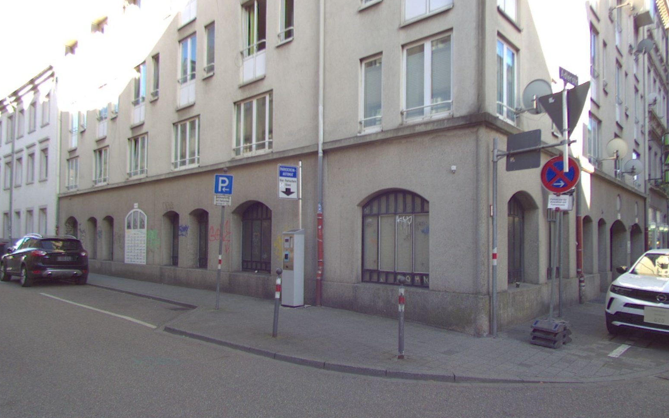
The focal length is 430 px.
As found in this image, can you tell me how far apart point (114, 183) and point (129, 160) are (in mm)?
1290

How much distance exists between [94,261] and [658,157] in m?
27.0

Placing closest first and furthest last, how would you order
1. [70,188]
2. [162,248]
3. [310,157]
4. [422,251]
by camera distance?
[422,251] → [310,157] → [162,248] → [70,188]

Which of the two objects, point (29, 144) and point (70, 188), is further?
point (29, 144)

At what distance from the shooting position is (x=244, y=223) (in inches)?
494

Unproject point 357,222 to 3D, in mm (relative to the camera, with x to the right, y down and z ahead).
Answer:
(493, 270, 8987)

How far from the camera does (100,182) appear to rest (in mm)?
18283

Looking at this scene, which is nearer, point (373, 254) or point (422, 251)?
point (422, 251)

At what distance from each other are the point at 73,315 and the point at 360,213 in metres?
6.26

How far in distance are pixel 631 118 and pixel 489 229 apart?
1381 cm

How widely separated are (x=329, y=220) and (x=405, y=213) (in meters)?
1.84

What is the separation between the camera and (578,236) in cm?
1110

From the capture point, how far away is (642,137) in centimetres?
1872

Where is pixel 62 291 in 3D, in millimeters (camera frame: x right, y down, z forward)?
(-8342, 2451, 13164)

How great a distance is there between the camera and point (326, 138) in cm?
961

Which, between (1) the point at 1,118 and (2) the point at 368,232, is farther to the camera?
(1) the point at 1,118

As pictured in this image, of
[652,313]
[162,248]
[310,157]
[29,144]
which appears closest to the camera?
[652,313]

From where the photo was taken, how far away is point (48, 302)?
1075 cm

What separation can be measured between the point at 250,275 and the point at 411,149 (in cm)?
564

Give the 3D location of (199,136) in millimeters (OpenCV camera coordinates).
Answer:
(-4068, -2120, 13069)

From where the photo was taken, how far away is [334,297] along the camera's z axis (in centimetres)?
920

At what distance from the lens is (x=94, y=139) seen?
1871 cm

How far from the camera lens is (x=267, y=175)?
10885 mm
